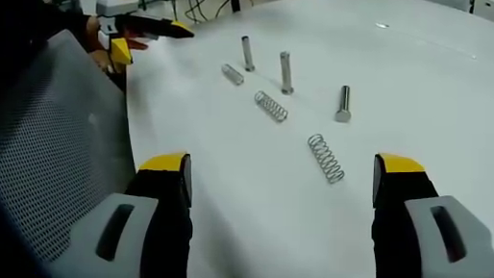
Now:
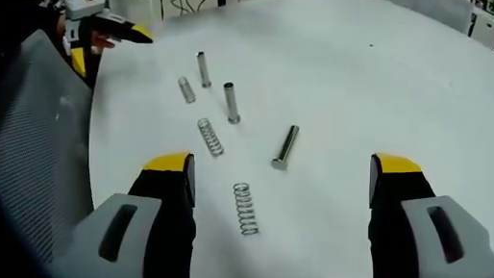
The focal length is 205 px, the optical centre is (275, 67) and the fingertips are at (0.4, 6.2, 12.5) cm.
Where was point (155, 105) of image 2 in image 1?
[200, 92]
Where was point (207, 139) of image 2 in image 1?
[268, 108]
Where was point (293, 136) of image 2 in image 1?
[347, 94]
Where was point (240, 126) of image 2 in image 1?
[295, 95]
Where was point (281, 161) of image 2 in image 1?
[345, 111]
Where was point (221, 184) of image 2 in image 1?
[293, 143]
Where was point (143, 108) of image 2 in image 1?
[190, 96]
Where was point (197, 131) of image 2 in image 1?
[253, 105]
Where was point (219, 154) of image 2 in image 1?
[284, 119]
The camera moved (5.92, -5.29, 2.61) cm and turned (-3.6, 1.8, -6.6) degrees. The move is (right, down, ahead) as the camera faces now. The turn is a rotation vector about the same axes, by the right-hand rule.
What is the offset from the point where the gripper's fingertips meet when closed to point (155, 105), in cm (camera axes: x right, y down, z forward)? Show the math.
Match in image 1: (200, 92)
Lens distortion: too large to triangulate
Depth: about 26.9 cm
Right of the camera: about -18.4 cm
Down from the camera: about 5.7 cm
From the fingertips = (right, down, depth) - fingertips = (-18.4, 5.7, 26.9) - (0.4, 6.2, 12.5) = (-18.8, -0.5, 14.4) cm
Would closing now pinch that exact spot? no
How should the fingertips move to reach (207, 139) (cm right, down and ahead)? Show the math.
Match in image 1: (268, 108)
Lens distortion: too large to triangulate
Depth: about 22.4 cm
Right of the camera: about -8.2 cm
Down from the camera: about 8.5 cm
From the fingertips = (right, down, depth) - fingertips = (-8.2, 8.5, 22.4) - (0.4, 6.2, 12.5) = (-8.6, 2.3, 9.9) cm
Would closing now pinch that exact spot? no
